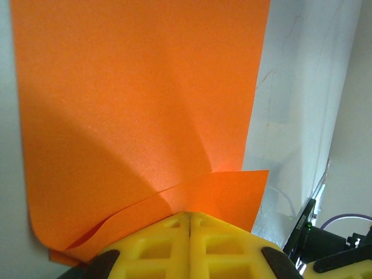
Check whether the distance from the camera to the sheet at (139, 93) is below 3cm. Answer in JSON. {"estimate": false}
Relative to the camera, is pixel (356, 82) farther off than pixel (132, 150)? Answer in JSON. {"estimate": true}
Depth estimate for pixel (79, 242), please. Use centimetres. A rough figure will do. Answer in JSON. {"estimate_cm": 6}
Pixel (270, 160) closer than pixel (110, 206)? Answer in JSON. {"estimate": false}
What's the distance to pixel (201, 8) from the camera position (centimetres)? A rough figure will do. Answer in JSON. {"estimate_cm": 8}
Camera-to-pixel (180, 71) range (centimetres)? A rough figure will do. Answer in JSON. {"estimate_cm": 8}
How far would I have to move to get from the sheet at (139, 93) to pixel (79, 242) in a straight line (centimetres)? A rough figure will do. Answer in JSON. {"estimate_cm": 4}
